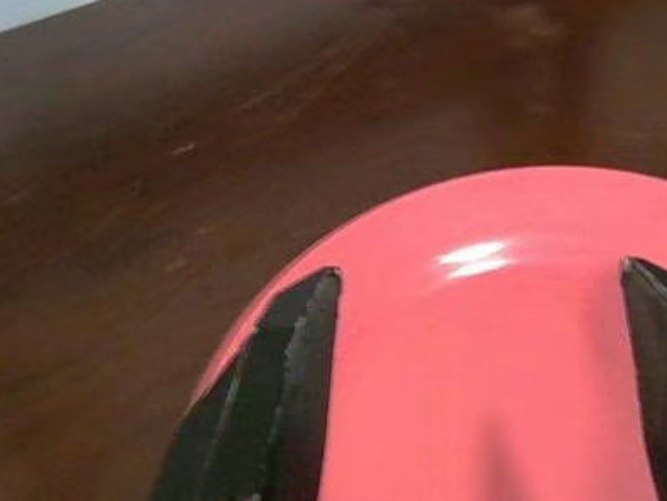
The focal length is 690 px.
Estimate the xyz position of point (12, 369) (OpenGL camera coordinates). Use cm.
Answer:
(-11.0, -4.0, -25.4)

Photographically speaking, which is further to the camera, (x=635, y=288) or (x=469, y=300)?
(x=469, y=300)

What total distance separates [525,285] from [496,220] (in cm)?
2.8

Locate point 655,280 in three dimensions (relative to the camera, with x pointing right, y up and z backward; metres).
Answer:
(0.046, -0.004, -0.093)

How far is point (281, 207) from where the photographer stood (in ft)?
0.920

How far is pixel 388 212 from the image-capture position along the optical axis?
0.247 meters

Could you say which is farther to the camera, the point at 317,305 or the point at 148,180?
the point at 148,180

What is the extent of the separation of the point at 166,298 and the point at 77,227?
6.6 cm

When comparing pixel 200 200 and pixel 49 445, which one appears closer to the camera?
pixel 49 445

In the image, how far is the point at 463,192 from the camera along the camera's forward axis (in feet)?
0.813

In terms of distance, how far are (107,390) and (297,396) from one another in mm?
173

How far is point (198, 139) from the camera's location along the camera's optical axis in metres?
0.325

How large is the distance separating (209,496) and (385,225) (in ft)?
0.597

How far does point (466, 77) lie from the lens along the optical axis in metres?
0.316

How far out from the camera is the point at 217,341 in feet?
0.794

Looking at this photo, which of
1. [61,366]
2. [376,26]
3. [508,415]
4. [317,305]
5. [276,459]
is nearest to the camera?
[276,459]

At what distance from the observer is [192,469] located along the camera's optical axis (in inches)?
2.84

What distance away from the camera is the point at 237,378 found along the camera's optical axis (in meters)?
0.081

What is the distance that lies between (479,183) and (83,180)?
182 millimetres

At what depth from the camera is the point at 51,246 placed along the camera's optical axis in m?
0.296

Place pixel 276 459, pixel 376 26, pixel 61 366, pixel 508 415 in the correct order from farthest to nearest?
pixel 376 26
pixel 61 366
pixel 508 415
pixel 276 459

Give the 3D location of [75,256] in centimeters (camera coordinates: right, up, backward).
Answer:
(-10.2, -0.2, -28.8)
